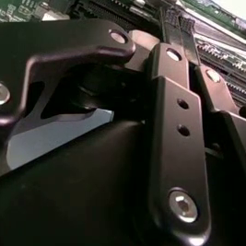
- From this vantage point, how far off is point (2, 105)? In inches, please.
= 2.9
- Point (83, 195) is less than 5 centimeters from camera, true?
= No.
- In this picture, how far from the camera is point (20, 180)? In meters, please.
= 0.069
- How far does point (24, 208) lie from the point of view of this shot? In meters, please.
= 0.064
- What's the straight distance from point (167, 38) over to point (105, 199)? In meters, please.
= 0.080
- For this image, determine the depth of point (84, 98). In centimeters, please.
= 11.5
